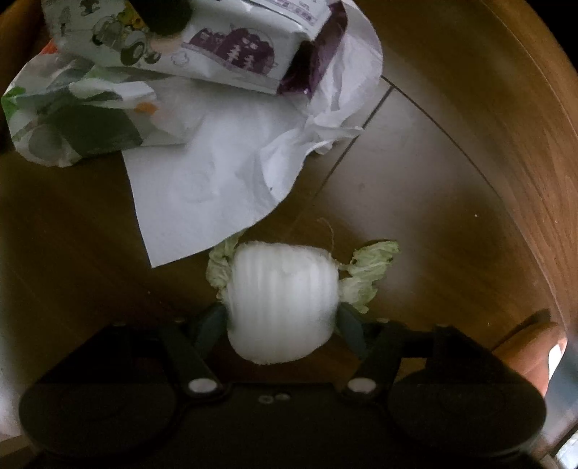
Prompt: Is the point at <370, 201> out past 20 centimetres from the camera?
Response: Nope

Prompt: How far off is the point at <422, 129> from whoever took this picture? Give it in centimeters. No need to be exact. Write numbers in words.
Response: Thirteen centimetres

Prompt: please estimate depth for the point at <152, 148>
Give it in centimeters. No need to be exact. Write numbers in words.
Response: Thirteen centimetres

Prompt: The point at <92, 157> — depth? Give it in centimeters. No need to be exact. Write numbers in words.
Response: Thirteen centimetres

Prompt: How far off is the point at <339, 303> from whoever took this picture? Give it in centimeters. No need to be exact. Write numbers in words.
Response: Thirteen centimetres

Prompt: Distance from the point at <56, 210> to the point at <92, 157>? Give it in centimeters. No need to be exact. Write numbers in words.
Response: Six centimetres

